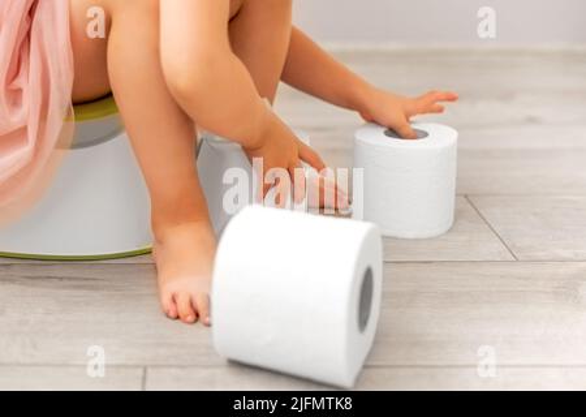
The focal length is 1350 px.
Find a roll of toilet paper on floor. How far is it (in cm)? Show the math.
Pixel: (297, 293)
Endpoints: (223, 236), (369, 349)
Apparent size = sqrt((369 - 223)^2 + (349 - 236)^2) = 185 px
Physical size: about 11.5 cm
Distance = focal length * physical size / apparent size = 1350 * 11.5 / 185 = 83.9 cm
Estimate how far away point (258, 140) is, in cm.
99.2
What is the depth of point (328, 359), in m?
0.835
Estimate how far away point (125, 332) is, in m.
0.917
